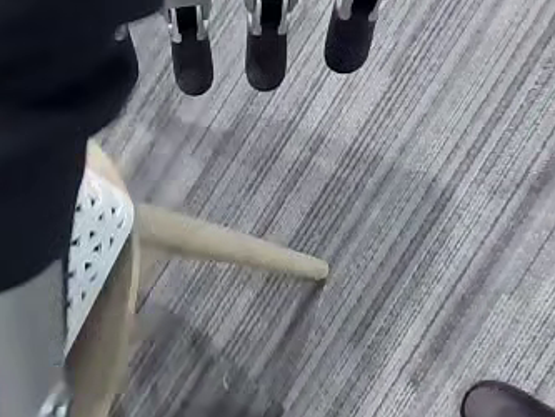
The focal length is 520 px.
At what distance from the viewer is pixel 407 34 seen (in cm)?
65.2

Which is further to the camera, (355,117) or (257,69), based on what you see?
(355,117)

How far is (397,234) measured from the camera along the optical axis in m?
0.616

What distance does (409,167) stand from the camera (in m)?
0.624

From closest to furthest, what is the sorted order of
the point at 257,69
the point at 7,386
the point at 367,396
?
the point at 7,386, the point at 257,69, the point at 367,396

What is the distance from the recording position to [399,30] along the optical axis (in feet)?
2.147

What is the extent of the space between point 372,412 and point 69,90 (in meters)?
0.597

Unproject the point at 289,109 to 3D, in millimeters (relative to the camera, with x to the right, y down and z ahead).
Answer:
(14, -124, 665)

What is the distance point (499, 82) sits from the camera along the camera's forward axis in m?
0.623

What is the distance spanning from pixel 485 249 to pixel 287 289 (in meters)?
0.211

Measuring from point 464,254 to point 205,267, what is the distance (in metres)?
0.286

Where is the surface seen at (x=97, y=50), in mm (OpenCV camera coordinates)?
(-21, -18, 58)

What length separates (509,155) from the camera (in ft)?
2.004

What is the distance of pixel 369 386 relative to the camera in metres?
0.600

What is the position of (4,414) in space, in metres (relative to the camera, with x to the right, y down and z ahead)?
(-0.047, 0.036, 0.087)

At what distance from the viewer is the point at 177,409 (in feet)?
2.103

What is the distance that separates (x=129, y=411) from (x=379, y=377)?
0.996 feet

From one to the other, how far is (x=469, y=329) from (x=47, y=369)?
1.847 feet

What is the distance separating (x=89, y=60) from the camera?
0.058 metres

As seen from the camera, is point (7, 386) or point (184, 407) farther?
point (184, 407)

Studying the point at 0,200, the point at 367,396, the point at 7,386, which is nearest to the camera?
the point at 0,200

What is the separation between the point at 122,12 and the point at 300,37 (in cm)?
65.2
